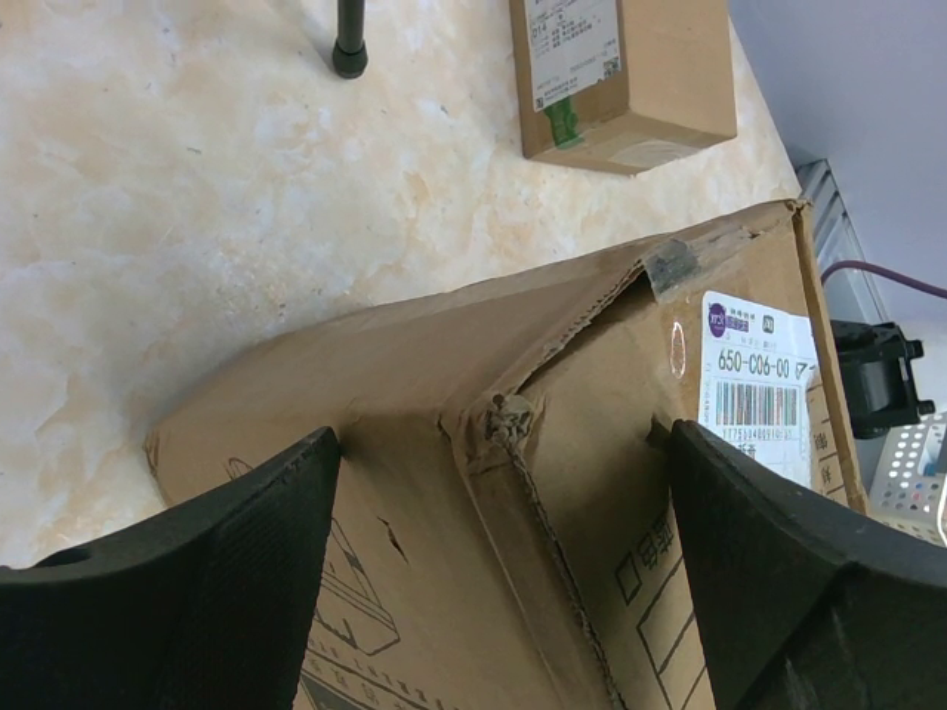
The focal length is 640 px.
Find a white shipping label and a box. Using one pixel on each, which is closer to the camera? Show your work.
White shipping label: at (558, 55), depth ≈ 41.0 cm
Box: at (623, 59), depth ≈ 37.0 cm
Depths: 37.0 < 41.0
Closer: box
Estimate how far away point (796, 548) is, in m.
0.084
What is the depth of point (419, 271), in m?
0.387
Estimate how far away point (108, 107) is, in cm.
28.5
